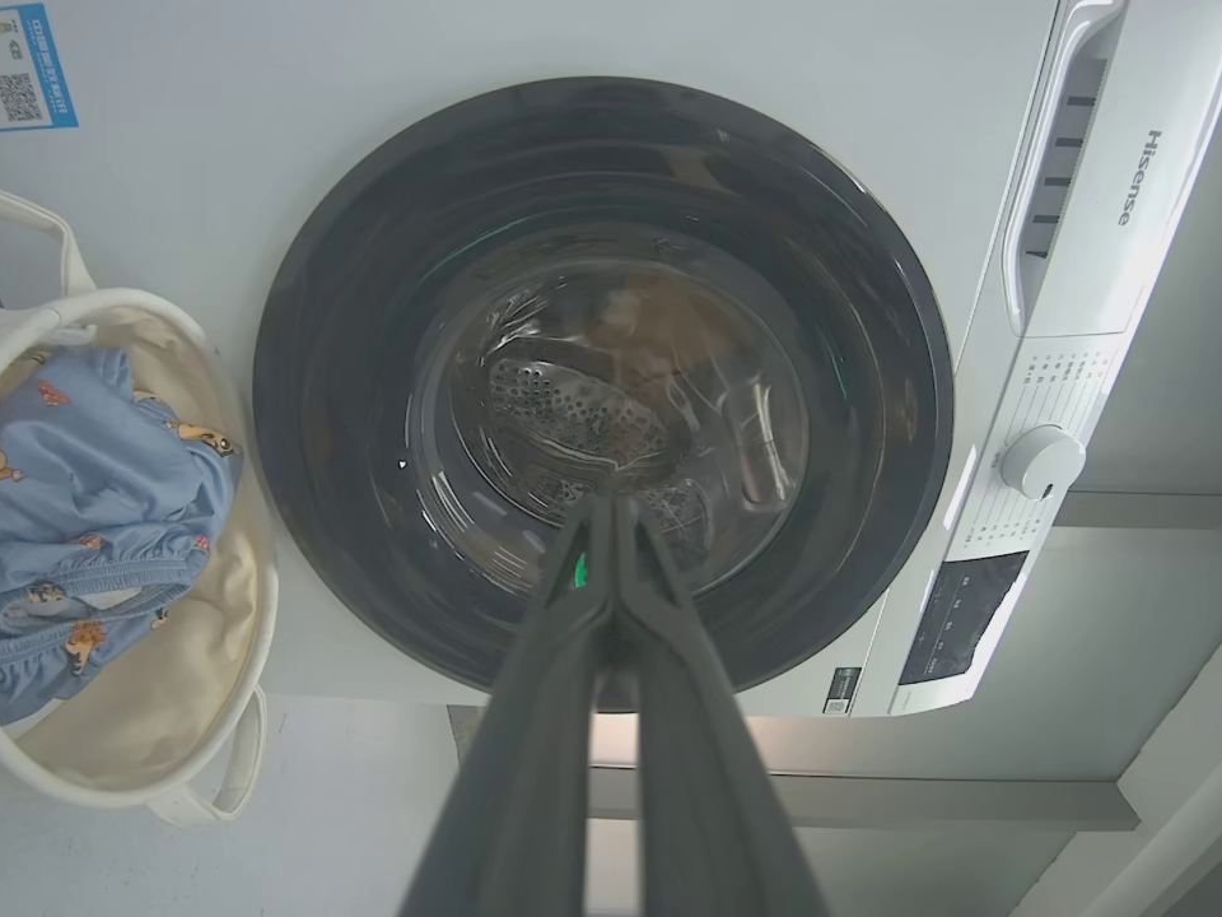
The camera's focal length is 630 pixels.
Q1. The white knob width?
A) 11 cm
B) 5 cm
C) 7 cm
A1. B

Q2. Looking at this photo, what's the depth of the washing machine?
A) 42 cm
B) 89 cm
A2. A

